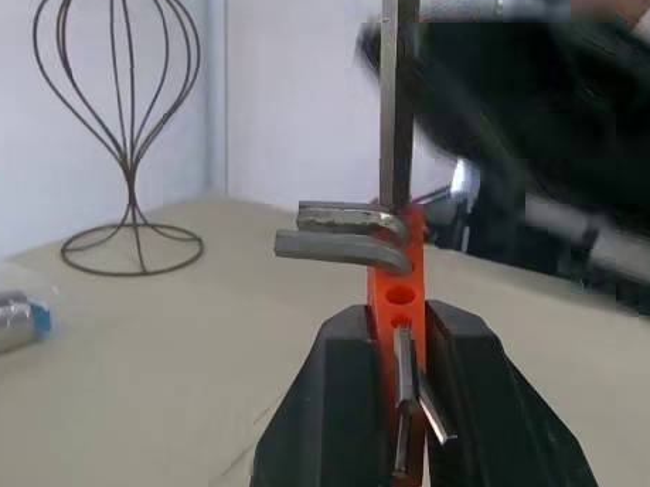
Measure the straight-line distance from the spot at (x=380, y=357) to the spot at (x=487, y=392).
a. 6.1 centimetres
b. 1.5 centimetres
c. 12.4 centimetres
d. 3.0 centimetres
b
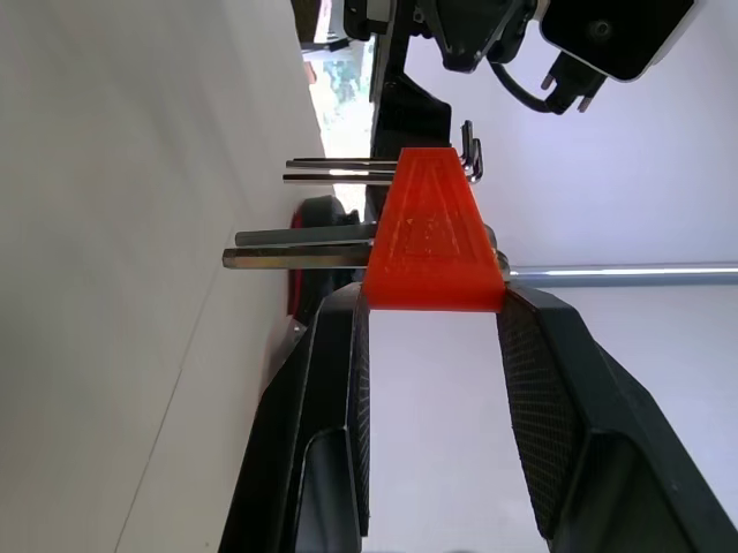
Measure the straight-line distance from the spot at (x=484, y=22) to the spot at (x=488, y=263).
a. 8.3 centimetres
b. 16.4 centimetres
a
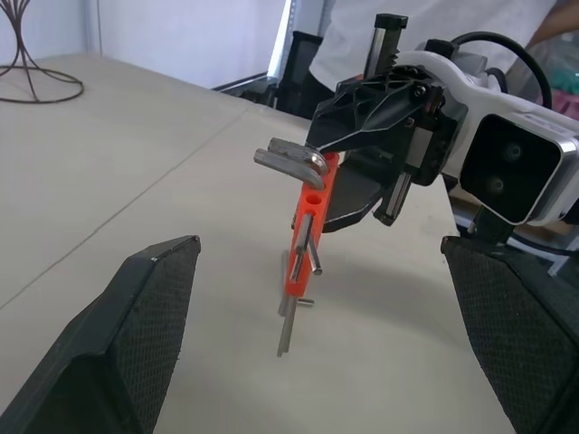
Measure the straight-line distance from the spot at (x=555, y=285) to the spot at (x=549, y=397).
2.1 centimetres
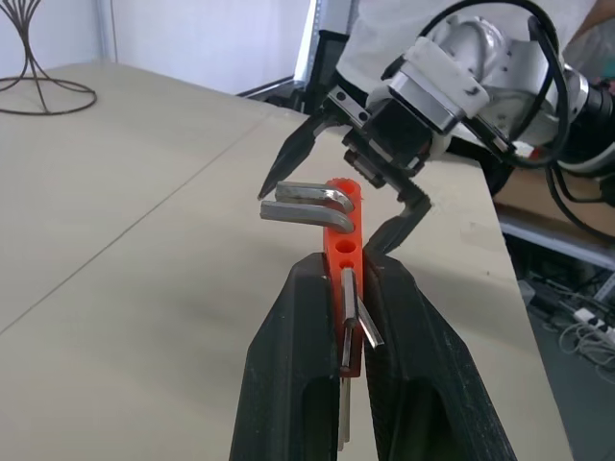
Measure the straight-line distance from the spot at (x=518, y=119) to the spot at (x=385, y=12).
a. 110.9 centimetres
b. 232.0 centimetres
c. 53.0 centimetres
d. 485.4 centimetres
c
